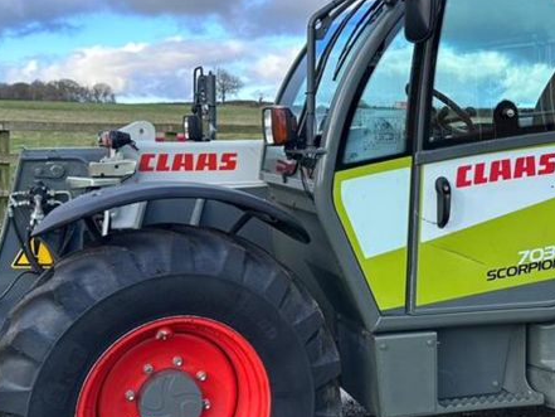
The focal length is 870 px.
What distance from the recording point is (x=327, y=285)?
393 centimetres

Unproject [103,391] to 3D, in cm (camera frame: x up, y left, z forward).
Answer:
(-68, 65, 337)

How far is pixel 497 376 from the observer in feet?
12.6

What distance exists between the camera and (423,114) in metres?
3.52

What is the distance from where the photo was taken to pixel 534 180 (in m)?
3.66

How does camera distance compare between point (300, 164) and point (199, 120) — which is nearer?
point (300, 164)

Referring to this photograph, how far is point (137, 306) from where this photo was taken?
10.6 ft

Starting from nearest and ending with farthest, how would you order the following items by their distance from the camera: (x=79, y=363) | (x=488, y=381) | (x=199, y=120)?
1. (x=79, y=363)
2. (x=488, y=381)
3. (x=199, y=120)

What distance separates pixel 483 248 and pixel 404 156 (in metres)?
0.54

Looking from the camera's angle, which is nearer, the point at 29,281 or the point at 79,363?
the point at 79,363

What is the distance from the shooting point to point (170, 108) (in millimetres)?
23833

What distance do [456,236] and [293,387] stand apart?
913mm

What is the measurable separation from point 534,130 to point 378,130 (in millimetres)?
704

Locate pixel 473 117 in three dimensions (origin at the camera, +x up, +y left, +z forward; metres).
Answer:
(0.38, -0.83, 3.60)

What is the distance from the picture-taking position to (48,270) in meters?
3.42

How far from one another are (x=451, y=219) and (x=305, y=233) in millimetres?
612

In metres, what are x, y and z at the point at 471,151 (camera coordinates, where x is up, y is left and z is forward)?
(0.24, -0.81, 3.57)

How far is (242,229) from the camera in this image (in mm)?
4240

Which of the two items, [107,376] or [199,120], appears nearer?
[107,376]

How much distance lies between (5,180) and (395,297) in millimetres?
8158

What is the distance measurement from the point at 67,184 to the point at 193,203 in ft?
2.08

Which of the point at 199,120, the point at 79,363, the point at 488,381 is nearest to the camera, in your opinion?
the point at 79,363

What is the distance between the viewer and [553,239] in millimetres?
3732
